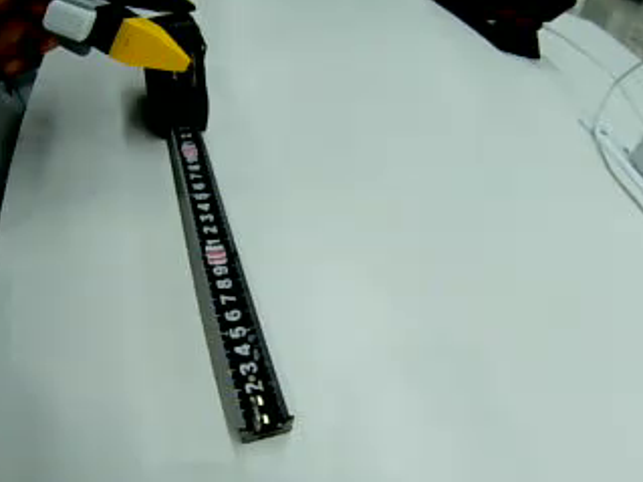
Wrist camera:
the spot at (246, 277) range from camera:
9in.
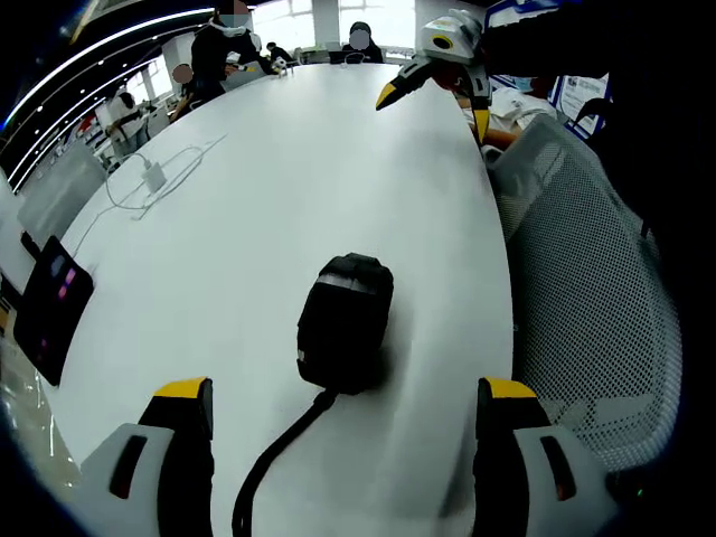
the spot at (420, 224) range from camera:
11in.
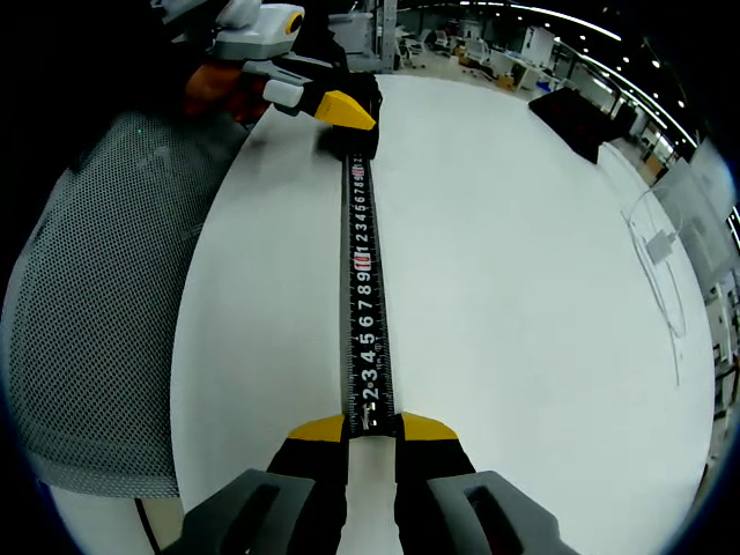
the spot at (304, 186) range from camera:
8in.
